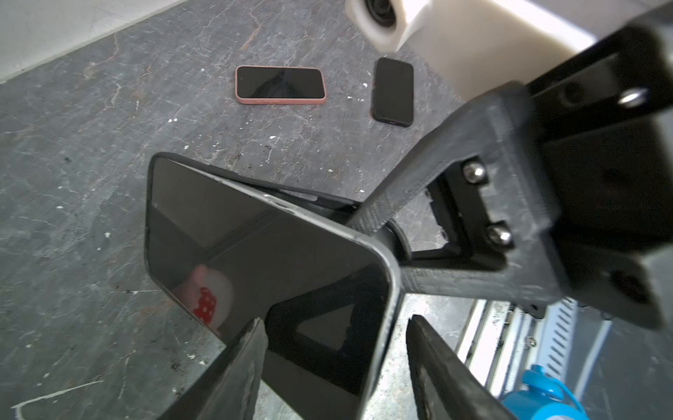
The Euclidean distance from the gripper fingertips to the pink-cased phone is 0.38 meters.
